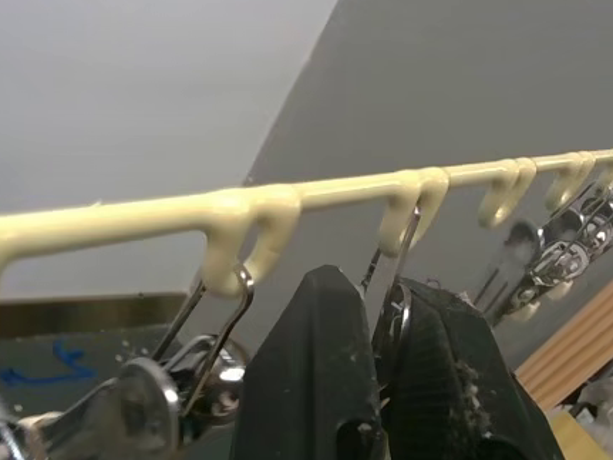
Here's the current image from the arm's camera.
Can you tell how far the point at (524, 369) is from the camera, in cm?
54.2 cm, roughly.
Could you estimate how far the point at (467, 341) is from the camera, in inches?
3.0 in, roughly.
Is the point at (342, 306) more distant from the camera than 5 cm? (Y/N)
Y
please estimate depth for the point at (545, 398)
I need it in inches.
Around 20.8 in.
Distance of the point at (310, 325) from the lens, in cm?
Its depth is about 7.5 cm.
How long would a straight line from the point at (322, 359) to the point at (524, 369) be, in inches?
That's roughly 21.1 in.
